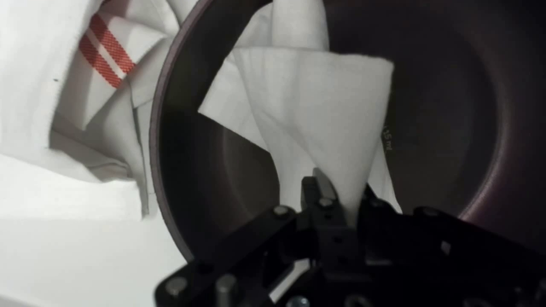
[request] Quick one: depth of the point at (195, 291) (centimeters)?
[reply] around 8.2 cm
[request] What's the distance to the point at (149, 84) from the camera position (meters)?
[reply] around 0.247 m
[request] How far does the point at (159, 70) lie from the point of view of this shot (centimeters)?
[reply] around 24.4 cm
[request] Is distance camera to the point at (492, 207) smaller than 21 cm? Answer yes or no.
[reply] no
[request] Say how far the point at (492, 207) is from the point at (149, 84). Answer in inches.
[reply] around 11.9 in
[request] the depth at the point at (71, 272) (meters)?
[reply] around 0.306 m
